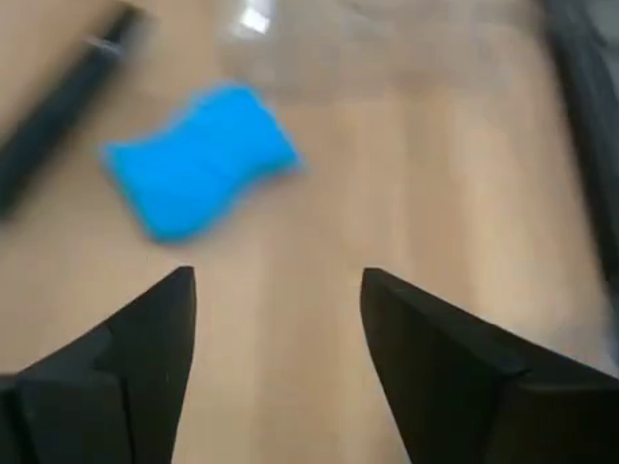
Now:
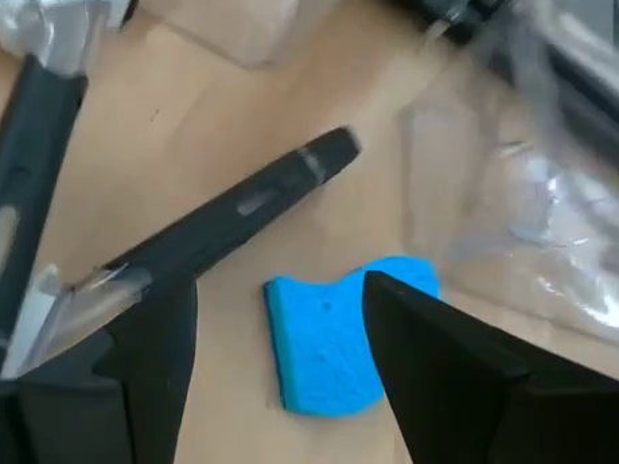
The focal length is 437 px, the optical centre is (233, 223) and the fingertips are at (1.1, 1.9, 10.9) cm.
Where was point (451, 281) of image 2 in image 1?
[278, 92]
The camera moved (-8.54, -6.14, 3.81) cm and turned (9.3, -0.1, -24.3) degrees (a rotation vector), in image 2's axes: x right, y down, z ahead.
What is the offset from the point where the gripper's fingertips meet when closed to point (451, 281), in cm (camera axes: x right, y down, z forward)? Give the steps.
Same point in image 1: (278, 92)
Lens distortion: small
Corrected for the turn = (278, 92) rotated by (-9.3, 0.1, 24.3) degrees = (311, 193)
Parallax in x = 311 - 451 = -140 px
Pixels from centre = 311 - 233 = 78 px
Depth = (focal length * move right - pixels from centre * move ahead) / parallax = (437 * (-8.54) - 78 * 3.81) / (-140) = (-3731.98 - 297.18) / (-140) = -4029.16 / (-140) = 28.8 cm
Right of the camera ~ 14.5 cm
Down from the camera ~ 3.9 cm
Offset = (right, down, depth) - fingertips = (14.5, 3.9, 28.8) - (1.1, 1.9, 10.9) = (13.4, 2.0, 17.9) cm
Between the fingers? no
